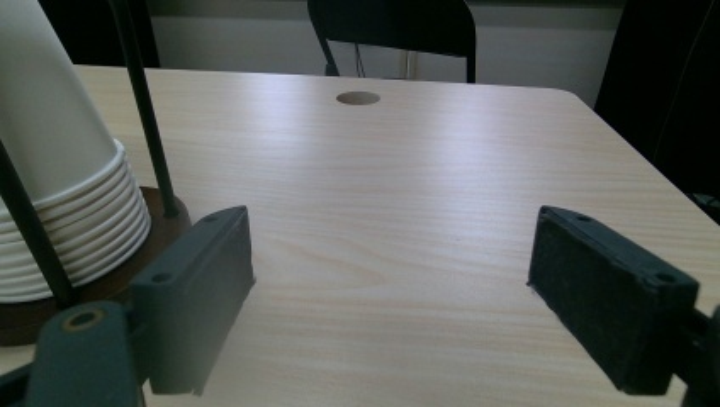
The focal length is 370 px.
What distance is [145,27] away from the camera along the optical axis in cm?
136.2

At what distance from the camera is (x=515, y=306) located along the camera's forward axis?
167 mm

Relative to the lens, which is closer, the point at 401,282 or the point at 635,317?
the point at 635,317

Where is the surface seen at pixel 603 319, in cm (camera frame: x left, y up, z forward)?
(-4.8, -2.3, 7.2)

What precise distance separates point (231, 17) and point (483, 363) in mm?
1661

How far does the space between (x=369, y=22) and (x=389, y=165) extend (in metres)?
0.73

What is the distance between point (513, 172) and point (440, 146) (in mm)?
63

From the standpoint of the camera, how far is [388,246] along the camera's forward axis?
201 mm

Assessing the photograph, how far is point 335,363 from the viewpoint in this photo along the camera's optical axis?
5.60 inches

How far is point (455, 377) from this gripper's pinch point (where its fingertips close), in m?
0.07

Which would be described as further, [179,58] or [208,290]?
[179,58]

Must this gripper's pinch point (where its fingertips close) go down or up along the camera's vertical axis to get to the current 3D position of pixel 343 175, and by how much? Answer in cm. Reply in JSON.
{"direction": "up", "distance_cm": 2.6}

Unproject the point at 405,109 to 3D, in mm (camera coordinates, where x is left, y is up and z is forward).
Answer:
(-47, 97, 383)

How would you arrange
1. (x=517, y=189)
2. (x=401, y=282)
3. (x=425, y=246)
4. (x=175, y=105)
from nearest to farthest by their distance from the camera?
1. (x=401, y=282)
2. (x=425, y=246)
3. (x=517, y=189)
4. (x=175, y=105)

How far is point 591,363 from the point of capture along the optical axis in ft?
0.47

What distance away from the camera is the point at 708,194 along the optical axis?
1084 mm

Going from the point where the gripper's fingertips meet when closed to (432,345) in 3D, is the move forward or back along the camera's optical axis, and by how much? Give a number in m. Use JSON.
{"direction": "forward", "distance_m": 0.037}

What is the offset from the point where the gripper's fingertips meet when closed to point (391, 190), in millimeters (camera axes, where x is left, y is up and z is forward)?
(-13, 15, 137)

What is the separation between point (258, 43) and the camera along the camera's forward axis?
59.68 inches

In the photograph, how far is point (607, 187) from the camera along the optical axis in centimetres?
25.5

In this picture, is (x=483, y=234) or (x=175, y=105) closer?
(x=483, y=234)

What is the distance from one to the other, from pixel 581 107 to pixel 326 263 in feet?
1.15

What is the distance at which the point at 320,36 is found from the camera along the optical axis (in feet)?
3.35

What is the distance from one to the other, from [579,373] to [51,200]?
0.692ft

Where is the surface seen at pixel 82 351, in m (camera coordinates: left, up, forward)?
(0.041, -0.022, 0.054)

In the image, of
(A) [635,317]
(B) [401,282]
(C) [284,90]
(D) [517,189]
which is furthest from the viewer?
(C) [284,90]

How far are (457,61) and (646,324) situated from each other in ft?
4.95
